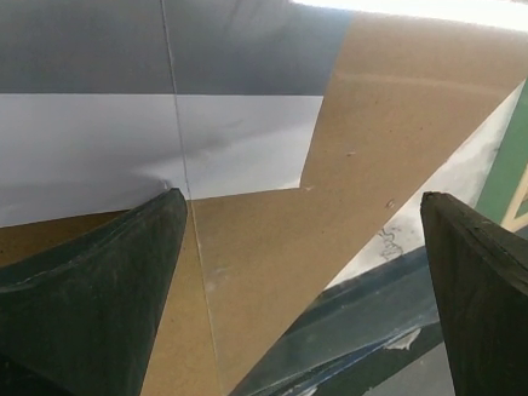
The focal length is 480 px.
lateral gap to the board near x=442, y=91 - 6 centimeters to the right.
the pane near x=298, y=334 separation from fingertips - 14 centimeters.
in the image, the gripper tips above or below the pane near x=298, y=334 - Above.
